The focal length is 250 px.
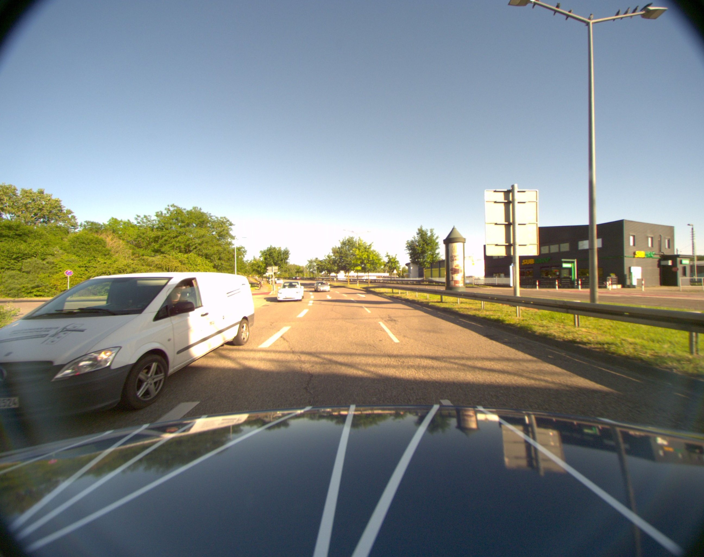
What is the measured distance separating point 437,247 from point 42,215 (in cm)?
8516

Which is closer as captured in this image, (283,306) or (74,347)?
(74,347)

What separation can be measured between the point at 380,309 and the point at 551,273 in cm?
3171

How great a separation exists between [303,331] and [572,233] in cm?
3765

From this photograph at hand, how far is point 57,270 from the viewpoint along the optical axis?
29.8m

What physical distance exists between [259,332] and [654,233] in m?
43.5

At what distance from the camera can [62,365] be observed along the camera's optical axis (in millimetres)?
2655

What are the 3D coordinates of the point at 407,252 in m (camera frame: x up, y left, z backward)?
(5.10, -9.66, -43.91)

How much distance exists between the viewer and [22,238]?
32812 mm

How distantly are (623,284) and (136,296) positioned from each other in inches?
1563

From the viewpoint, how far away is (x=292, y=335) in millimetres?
8111

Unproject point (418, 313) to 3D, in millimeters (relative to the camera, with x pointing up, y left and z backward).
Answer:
(-1536, -3157, -11956)

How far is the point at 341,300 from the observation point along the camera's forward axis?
20320 mm

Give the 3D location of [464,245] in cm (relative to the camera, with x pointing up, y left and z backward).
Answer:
(274, -865, -1933)

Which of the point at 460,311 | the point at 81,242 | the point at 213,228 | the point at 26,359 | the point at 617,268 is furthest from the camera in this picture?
the point at 213,228

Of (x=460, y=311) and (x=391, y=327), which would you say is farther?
(x=460, y=311)

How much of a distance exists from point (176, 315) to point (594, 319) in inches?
310

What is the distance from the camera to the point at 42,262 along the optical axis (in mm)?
28912

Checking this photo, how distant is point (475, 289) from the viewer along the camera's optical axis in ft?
92.4

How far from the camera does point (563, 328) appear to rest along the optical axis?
22.9 ft

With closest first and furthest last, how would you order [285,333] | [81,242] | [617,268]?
[285,333]
[617,268]
[81,242]

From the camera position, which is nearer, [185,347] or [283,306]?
[185,347]

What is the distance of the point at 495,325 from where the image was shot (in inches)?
297
